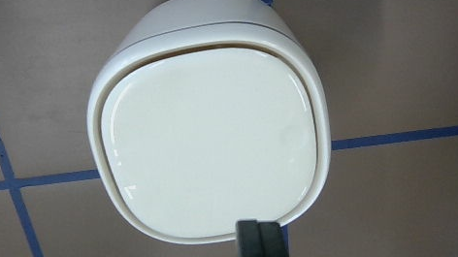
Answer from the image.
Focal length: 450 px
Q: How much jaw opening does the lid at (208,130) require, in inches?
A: 4.5
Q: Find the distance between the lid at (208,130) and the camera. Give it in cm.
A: 23.6
